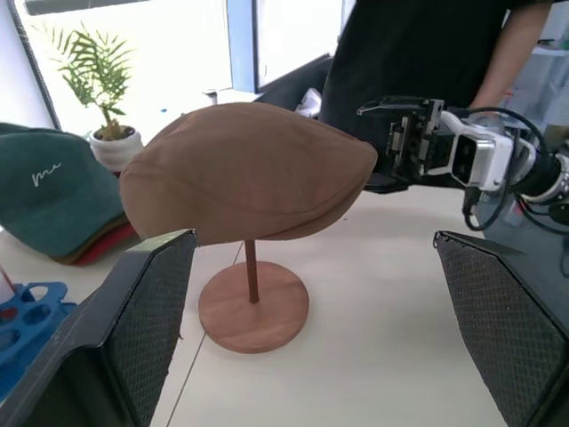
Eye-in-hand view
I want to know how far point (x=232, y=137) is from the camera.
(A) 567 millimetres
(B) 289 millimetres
(B) 289 millimetres
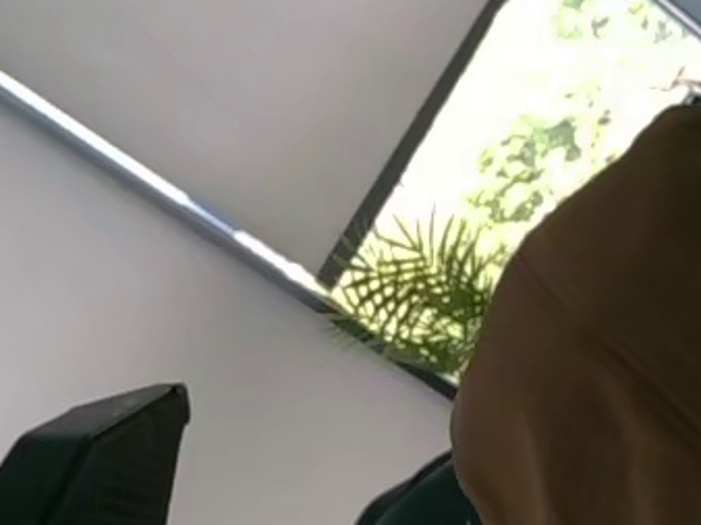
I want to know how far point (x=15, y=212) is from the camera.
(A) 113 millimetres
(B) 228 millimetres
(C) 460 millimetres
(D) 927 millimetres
(D) 927 millimetres
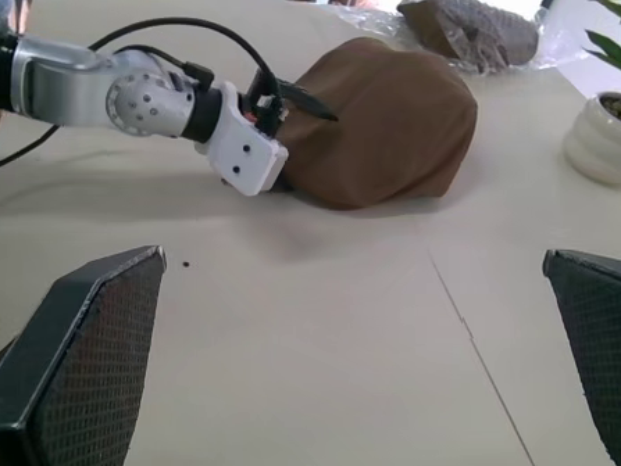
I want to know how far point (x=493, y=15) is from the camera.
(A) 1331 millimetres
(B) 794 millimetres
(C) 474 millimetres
(B) 794 millimetres
